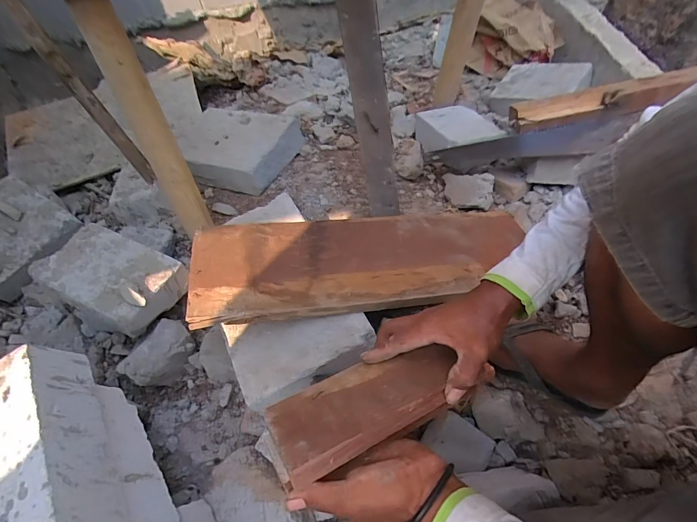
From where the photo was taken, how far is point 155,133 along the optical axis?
61.5cm

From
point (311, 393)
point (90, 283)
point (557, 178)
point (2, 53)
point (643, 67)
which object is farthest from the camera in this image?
point (2, 53)

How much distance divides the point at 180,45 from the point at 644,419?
144.5 centimetres

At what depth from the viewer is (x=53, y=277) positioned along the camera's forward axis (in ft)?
1.905

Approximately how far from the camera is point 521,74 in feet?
3.435

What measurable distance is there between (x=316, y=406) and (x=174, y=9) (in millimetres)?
1408

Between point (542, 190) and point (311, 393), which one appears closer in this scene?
point (311, 393)

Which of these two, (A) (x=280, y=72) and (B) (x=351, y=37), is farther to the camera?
(A) (x=280, y=72)

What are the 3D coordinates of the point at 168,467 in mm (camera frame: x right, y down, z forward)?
(-277, 318, 558)

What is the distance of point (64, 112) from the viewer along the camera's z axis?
42.05 inches

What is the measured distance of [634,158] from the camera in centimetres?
24.7

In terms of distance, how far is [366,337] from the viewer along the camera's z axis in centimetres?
52.1

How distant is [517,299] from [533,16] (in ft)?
3.644

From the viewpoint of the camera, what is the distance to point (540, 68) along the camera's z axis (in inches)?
40.71

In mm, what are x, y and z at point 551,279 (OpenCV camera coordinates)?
(212, 20, 379)

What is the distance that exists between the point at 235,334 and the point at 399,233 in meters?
0.320

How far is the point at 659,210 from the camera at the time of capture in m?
0.232

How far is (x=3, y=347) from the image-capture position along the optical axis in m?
0.694

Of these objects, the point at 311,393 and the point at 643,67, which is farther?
the point at 643,67

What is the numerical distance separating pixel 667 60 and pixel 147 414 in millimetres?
1654

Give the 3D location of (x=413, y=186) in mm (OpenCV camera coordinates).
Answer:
(146, -168, 815)

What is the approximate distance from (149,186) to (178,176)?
0.208 m

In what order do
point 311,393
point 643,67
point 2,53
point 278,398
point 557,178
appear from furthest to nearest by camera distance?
point 2,53 > point 643,67 > point 557,178 > point 278,398 > point 311,393
